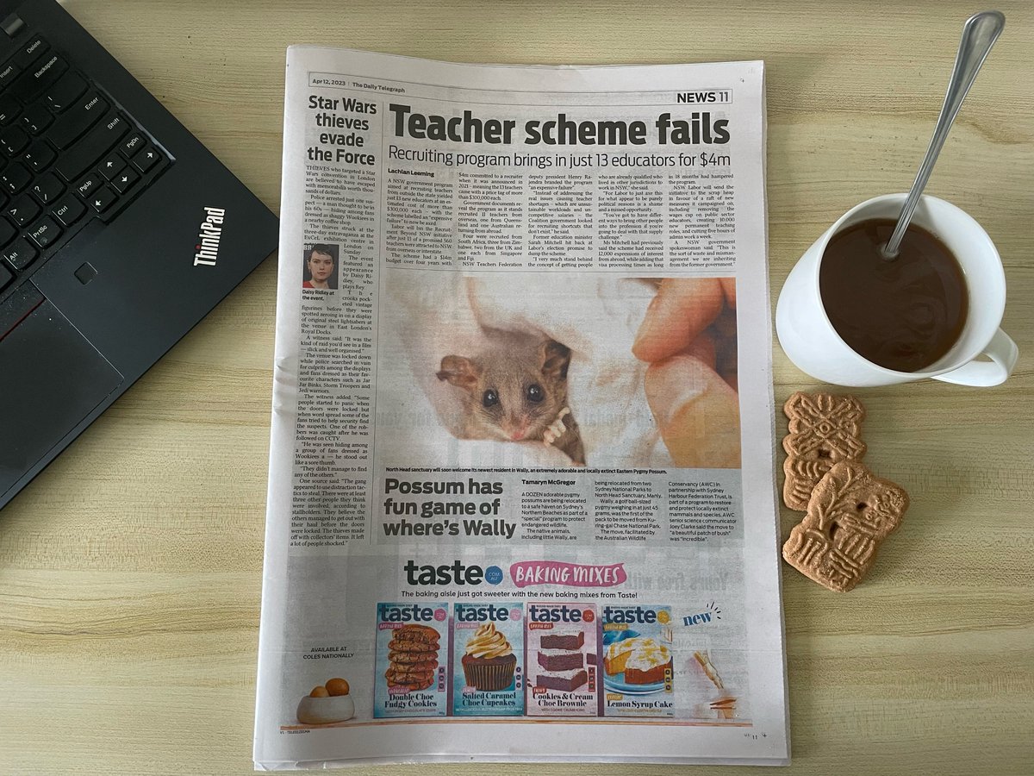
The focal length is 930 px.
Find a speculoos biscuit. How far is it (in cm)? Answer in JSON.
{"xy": [844, 526], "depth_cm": 50.3}
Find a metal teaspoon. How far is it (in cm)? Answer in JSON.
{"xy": [952, 102], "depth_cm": 43.2}
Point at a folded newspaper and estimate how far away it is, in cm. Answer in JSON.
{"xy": [522, 419], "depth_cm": 52.1}
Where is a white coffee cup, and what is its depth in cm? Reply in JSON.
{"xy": [976, 330], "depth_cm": 47.6}
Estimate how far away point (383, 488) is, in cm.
51.4
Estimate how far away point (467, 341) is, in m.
0.527
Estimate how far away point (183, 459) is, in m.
0.519
